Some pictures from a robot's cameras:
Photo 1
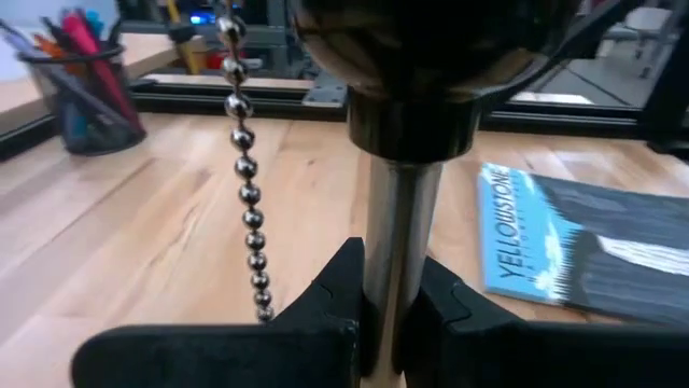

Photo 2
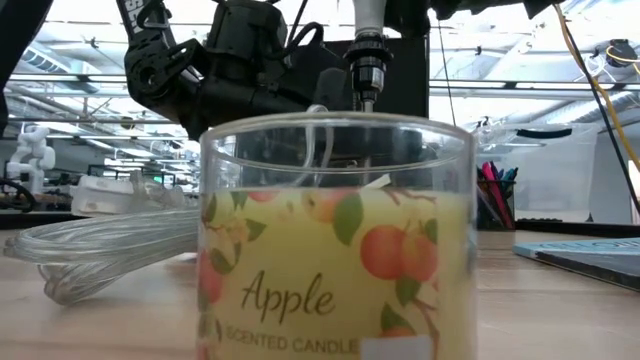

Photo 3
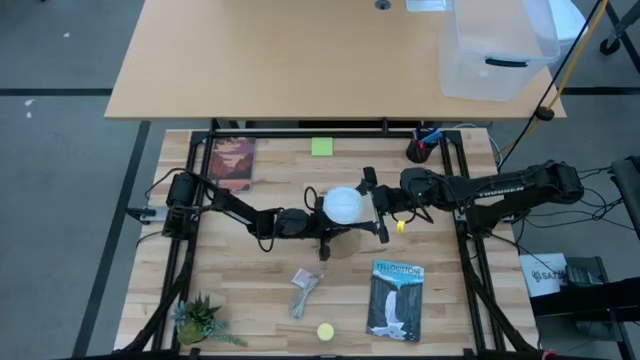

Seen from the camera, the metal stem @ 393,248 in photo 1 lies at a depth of 7 cm.
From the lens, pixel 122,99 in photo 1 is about 36 cm away.
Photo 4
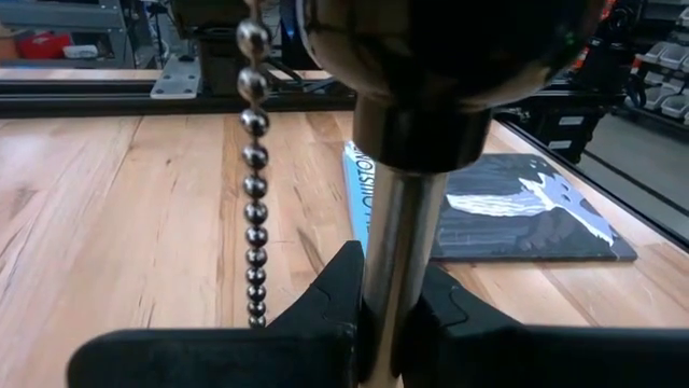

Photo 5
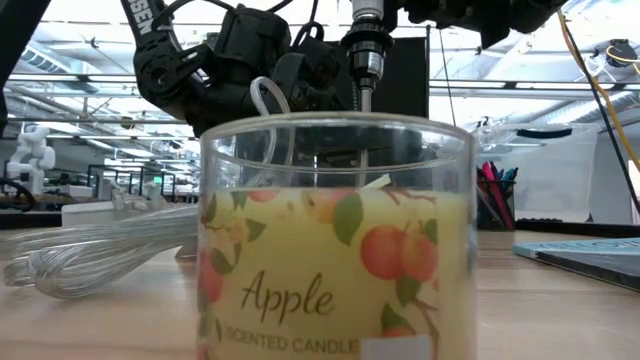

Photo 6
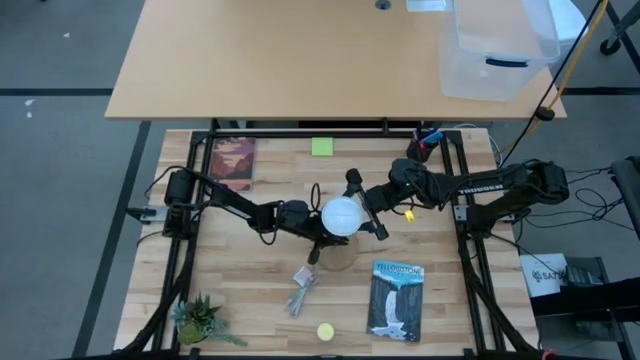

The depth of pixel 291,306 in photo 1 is 7 cm.
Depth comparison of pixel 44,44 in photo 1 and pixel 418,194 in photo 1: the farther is pixel 44,44 in photo 1.
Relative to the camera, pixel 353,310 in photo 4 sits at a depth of 6 cm.
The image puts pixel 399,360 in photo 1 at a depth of 8 cm.
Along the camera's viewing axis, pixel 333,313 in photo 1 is 6 cm out.
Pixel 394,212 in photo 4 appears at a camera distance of 6 cm.
